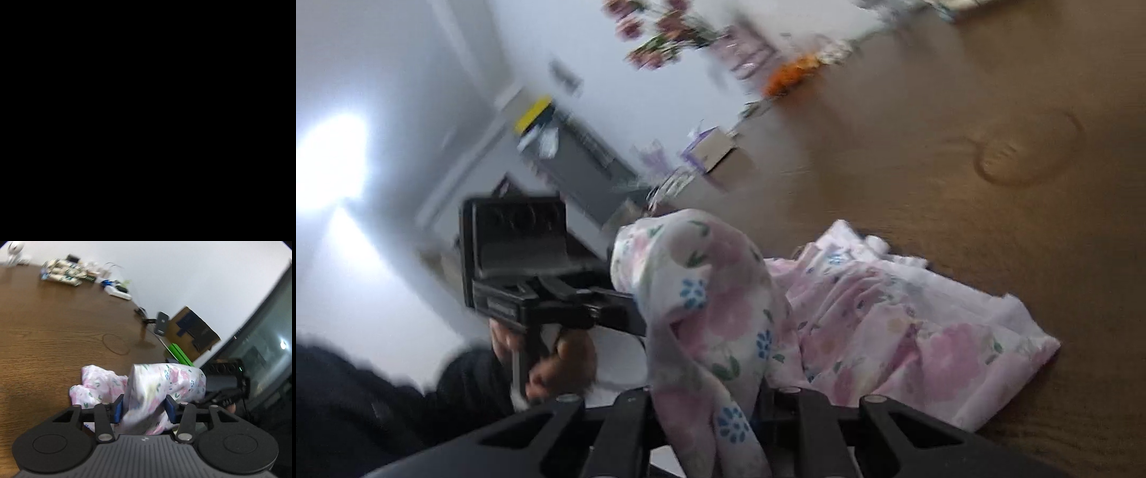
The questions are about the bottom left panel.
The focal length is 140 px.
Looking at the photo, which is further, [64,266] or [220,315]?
[220,315]

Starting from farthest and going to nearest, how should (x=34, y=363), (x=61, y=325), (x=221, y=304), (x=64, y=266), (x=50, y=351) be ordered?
(x=221, y=304) > (x=64, y=266) > (x=61, y=325) > (x=50, y=351) > (x=34, y=363)

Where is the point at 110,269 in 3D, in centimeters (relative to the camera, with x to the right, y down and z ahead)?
(-20.7, -54.1, 63.4)

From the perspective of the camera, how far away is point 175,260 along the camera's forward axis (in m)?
0.756

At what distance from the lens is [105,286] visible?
60.6cm

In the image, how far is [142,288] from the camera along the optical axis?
2.799 ft

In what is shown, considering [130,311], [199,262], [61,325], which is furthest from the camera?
[199,262]

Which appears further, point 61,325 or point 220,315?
point 220,315

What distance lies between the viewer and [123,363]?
303 mm

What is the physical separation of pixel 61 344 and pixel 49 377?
82 mm

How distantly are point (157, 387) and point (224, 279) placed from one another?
1346mm

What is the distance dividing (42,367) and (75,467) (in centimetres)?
18.6

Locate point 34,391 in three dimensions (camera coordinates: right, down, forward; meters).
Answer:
(-0.150, 0.038, 0.134)

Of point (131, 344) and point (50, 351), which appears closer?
point (50, 351)

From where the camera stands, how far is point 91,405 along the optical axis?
160mm

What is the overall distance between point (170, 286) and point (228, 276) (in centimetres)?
60.9

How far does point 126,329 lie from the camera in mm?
431

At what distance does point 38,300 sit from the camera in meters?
0.242

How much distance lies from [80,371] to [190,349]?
873 mm

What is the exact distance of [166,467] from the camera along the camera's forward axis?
0.042 meters

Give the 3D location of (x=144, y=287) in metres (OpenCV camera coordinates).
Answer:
(-0.014, -0.528, 0.851)

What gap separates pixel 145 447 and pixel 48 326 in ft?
0.940

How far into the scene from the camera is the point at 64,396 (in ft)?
0.537
